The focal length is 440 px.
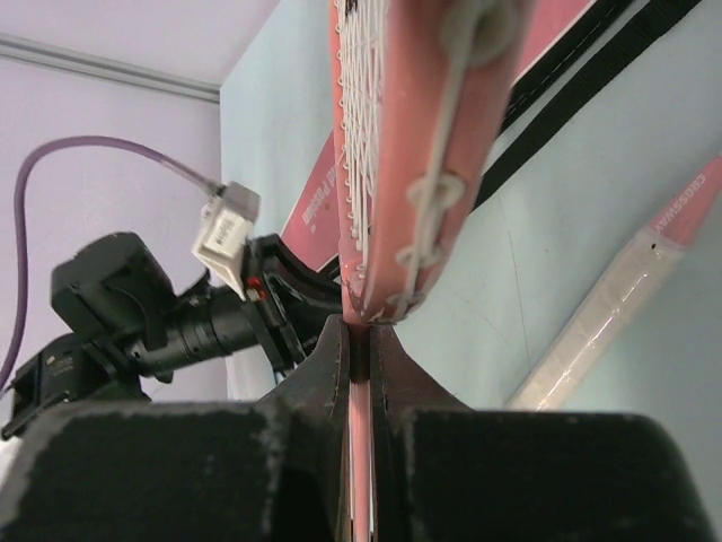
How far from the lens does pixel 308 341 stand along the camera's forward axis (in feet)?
1.187

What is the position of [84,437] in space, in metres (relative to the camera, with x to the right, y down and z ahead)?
(-0.021, 0.012, 0.032)

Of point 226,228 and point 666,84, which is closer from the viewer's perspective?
point 666,84

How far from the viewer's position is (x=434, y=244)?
75 mm

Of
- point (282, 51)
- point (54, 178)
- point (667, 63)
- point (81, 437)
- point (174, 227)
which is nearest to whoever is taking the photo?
point (81, 437)

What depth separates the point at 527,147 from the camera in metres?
0.306

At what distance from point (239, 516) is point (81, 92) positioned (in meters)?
0.998

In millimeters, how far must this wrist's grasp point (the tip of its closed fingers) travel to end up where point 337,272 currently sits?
346

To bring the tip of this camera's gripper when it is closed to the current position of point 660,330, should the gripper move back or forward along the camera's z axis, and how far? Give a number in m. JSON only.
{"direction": "forward", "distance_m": 0.086}

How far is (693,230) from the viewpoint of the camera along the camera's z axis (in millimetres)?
216

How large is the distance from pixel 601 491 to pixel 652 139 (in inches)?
10.63

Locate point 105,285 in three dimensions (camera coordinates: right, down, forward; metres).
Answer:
(-0.177, 0.008, 0.297)

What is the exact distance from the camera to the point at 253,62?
750 millimetres

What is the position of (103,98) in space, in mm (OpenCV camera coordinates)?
(-497, -331, 825)

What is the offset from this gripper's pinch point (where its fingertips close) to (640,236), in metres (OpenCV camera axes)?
(0.145, -0.036, 0.079)

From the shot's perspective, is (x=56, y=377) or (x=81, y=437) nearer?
(x=81, y=437)

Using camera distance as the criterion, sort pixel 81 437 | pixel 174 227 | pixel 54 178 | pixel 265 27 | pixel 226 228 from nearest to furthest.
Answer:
1. pixel 81 437
2. pixel 226 228
3. pixel 265 27
4. pixel 54 178
5. pixel 174 227

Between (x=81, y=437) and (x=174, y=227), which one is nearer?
(x=81, y=437)

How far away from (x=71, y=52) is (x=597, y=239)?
3.028 feet

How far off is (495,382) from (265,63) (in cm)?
61.6

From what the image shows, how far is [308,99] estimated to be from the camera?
22.78 inches

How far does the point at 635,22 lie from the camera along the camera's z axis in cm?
24.1

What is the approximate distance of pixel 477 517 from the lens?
2.9cm

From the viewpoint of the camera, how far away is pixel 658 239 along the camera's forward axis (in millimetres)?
221

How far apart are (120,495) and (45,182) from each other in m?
0.930

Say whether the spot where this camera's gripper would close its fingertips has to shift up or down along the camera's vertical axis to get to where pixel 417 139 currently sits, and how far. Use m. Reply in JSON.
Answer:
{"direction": "up", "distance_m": 0.034}

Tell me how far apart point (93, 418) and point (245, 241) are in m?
0.284
